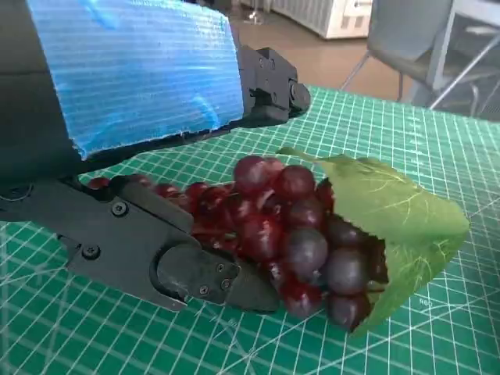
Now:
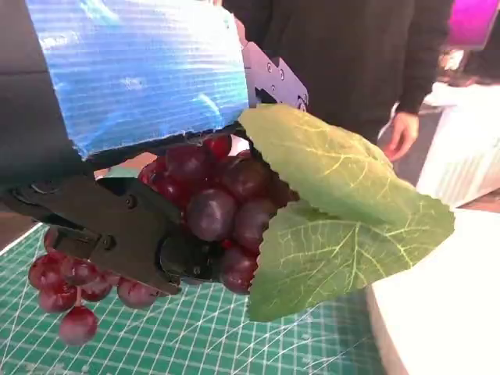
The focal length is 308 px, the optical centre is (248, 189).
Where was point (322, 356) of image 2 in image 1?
[445, 301]
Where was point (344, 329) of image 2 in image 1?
[473, 270]
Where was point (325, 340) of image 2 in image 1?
[448, 280]
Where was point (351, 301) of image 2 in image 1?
[480, 237]
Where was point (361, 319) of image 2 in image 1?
[496, 261]
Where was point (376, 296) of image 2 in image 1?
out of view
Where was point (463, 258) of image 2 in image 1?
out of view
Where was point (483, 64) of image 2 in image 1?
out of view
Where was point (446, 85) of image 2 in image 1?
out of view
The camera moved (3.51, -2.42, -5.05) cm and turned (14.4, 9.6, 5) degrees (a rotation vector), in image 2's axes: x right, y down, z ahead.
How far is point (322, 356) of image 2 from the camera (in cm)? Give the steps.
In image 1: (445, 301)
Lens distortion: small
Corrected for the turn = (445, 301) rotated by (-14.4, -9.6, -5) degrees = (409, 366)
Shift in x = 409 - 322 = 87 px
Pixels from centre = 409 - 248 = 161 px
Depth = (focal length * move right - pixels from centre * move ahead) / shift = (308 * 3.51 - 161 * (-5.05)) / 87 = (1081.08 - (-813.05)) / 87 = 1894.13 / 87 = 21.8 cm
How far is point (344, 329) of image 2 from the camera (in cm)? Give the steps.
In image 1: (473, 270)
Lens distortion: small
Corrected for the turn = (473, 270) rotated by (-14.4, -9.6, -5) degrees = (427, 328)
Shift in x = 427 - 344 = 83 px
Pixels from centre = 427 - 248 = 179 px
Depth = (focal length * move right - pixels from centre * move ahead) / shift = (308 * 3.51 - 179 * (-5.05)) / 83 = (1081.08 - (-903.95)) / 83 = 1985.03 / 83 = 23.9 cm
